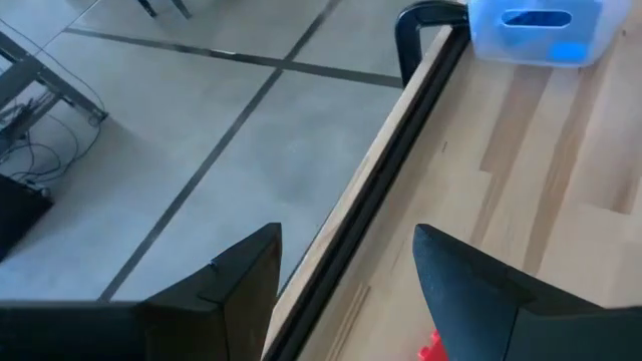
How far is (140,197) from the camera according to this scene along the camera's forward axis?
181.8cm

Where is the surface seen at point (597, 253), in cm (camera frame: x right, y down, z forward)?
(20.4, 5.2, 23.9)

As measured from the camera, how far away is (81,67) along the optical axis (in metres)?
3.04

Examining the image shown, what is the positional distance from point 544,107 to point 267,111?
1.63m

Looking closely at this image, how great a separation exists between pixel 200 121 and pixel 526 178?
199.2 centimetres

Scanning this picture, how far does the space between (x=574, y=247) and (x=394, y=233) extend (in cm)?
13.8

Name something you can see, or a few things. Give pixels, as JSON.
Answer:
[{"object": "red block", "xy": [431, 348]}]

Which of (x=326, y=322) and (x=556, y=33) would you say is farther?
(x=556, y=33)

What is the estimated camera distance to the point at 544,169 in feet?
0.93

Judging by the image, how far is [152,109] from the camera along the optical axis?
2263 millimetres

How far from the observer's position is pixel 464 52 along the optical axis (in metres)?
0.39

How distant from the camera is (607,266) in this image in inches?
9.16

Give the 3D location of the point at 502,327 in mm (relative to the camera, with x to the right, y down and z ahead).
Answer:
(35, 28, 63)

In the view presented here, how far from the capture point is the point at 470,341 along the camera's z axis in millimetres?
74

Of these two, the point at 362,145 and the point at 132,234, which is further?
the point at 132,234

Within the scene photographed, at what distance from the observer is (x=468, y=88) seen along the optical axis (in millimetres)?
357

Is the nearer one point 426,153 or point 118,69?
point 426,153

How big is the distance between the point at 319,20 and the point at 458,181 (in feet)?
6.96
